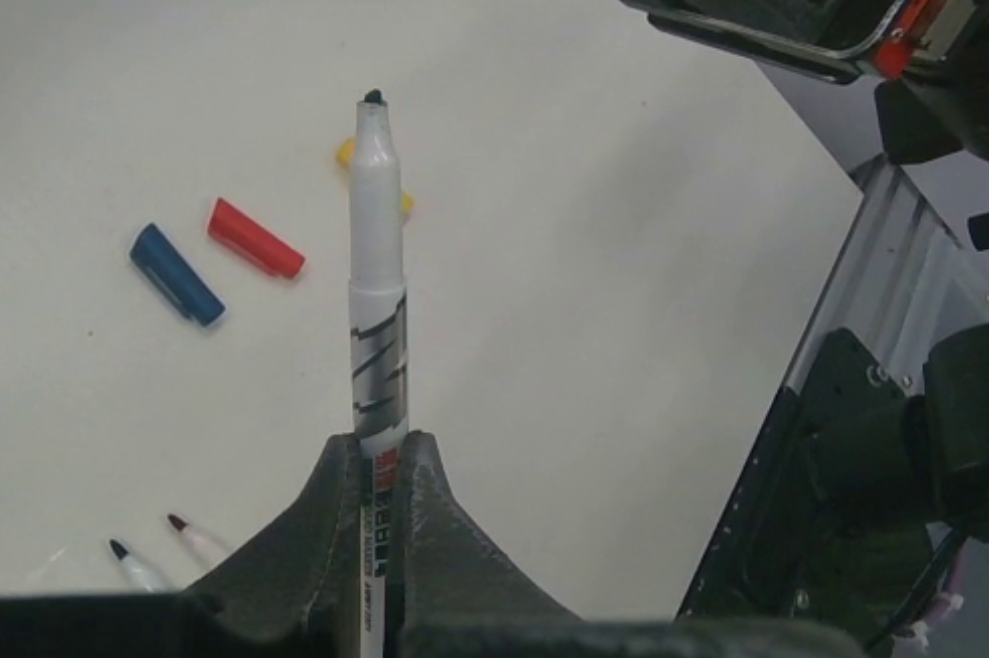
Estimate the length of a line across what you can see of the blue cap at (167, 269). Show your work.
Actual size ≈ 4.1 cm
Edges: (137, 235), (213, 321)
Apparent size = √((213 - 137)² + (321 - 235)²) = 115 px
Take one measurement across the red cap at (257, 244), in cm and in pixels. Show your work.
Actual size ≈ 3.9 cm
Edges: (212, 214), (297, 271)
Apparent size = √((297 - 212)² + (271 - 214)²) = 102 px
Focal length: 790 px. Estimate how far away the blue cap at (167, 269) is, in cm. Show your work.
Depth = focal length · actual size / apparent size = 790 · 4.1 / 115 = 28.2 cm
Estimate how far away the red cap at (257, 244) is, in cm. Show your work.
Depth = focal length · actual size / apparent size = 790 · 3.9 / 102 = 30.2 cm
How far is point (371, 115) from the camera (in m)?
0.125
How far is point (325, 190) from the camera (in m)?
0.342
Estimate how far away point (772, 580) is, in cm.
38.8
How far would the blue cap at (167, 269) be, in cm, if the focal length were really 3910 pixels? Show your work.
Depth = focal length · actual size / apparent size = 3910 · 4.1 / 115 = 139.4 cm
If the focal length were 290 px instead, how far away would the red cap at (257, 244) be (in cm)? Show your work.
Depth = focal length · actual size / apparent size = 290 · 3.9 / 102 = 11.1 cm
